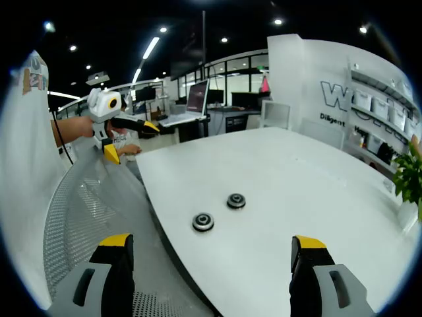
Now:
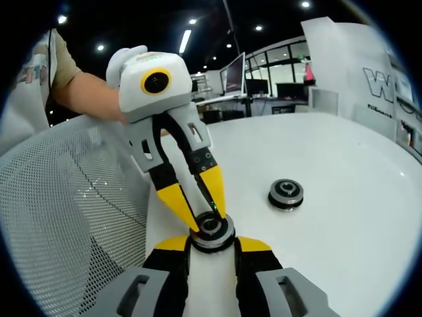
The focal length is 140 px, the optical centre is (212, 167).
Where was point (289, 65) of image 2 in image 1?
[247, 75]
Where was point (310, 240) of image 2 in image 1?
[250, 222]
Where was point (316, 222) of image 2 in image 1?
[254, 214]
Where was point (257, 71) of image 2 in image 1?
[214, 79]
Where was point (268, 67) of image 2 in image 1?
[225, 75]
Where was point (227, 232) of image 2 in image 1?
[211, 221]
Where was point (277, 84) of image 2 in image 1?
[233, 93]
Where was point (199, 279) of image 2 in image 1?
[203, 245]
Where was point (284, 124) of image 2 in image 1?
[236, 144]
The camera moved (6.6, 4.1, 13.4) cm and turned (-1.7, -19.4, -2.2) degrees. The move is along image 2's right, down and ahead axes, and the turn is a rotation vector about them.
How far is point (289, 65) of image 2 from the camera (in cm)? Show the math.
Match in image 1: (247, 75)
Lens distortion: too large to triangulate
Depth ≈ 231.3 cm
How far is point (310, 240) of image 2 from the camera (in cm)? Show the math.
Match in image 1: (250, 222)
Lens distortion: too large to triangulate
Depth ≈ 9.8 cm
